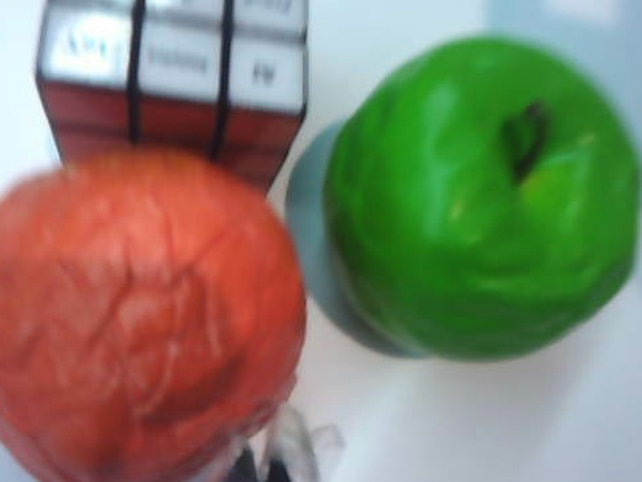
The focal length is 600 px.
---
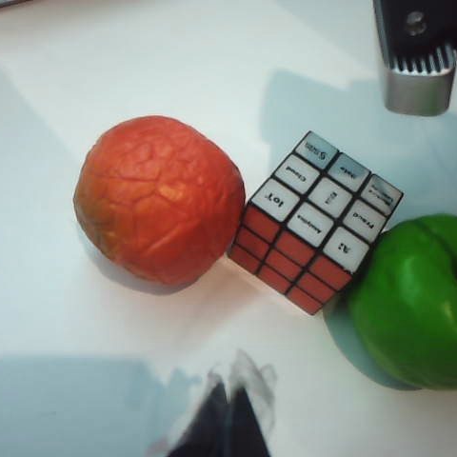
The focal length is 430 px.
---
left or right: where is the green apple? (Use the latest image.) right
